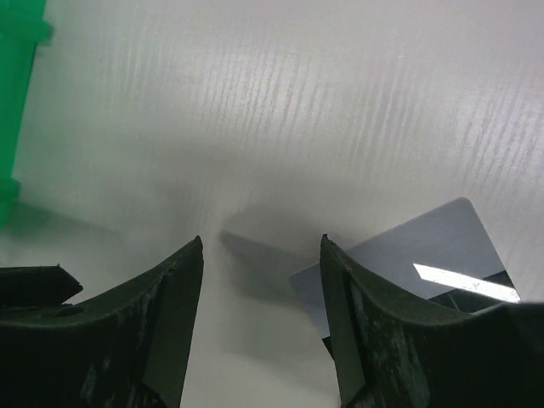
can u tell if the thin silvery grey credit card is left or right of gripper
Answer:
Right!
